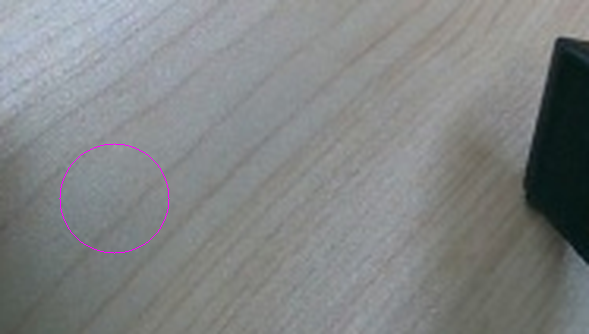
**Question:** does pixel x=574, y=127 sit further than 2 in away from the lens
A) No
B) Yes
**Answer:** B

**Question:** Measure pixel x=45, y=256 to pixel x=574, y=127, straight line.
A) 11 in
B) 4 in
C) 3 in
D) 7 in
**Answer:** C

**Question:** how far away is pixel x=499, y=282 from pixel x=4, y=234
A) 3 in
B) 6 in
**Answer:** A

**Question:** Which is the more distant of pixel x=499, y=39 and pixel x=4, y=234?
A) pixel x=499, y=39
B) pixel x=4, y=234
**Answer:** A

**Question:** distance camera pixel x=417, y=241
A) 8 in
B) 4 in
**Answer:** B

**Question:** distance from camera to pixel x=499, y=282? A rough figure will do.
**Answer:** 4 in.

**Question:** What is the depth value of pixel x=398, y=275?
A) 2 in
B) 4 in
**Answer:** B

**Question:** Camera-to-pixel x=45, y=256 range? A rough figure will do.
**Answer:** 4 in.

